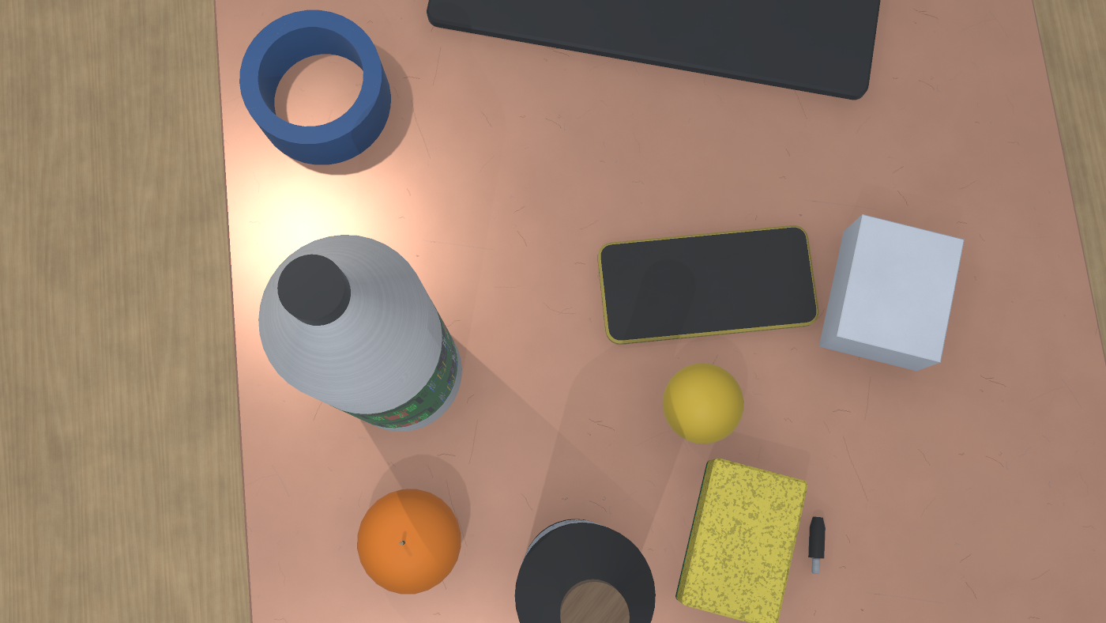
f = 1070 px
For the bottle at <359, 334> versus the plug at <817, 542>, the deeper object is the plug.
From the viewpoint of this photo, point <211, 25> is 60 in away.
The z-distance from the camera to point <394, 537> is 28 in.
distance from point <394, 537> to the bottle at <359, 334> is roughly 9 in
The estimated depth of the phone at <707, 285> from the camera is 31 in.
